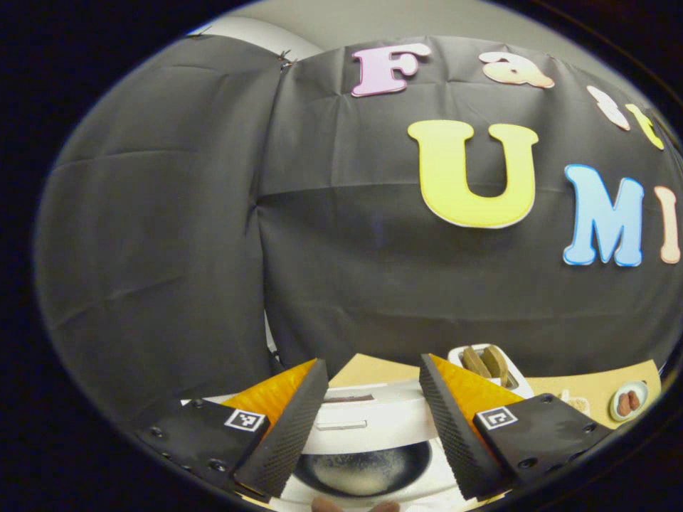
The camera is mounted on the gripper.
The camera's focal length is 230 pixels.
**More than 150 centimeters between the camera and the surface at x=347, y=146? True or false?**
false

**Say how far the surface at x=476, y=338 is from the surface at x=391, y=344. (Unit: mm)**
267 millimeters

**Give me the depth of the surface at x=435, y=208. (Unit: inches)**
20.2 inches

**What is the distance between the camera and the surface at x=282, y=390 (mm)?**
105 millimeters

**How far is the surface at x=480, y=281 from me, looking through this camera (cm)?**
50.2 centimeters

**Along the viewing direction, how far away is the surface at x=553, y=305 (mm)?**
404 millimeters

